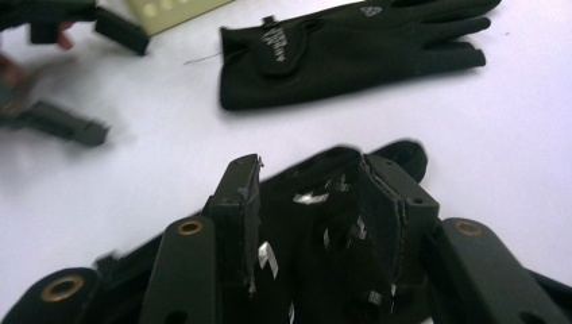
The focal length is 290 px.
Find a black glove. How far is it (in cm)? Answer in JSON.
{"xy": [319, 56], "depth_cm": 20.3}
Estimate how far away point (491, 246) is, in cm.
6.0
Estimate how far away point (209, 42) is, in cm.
25.0
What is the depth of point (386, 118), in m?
0.19
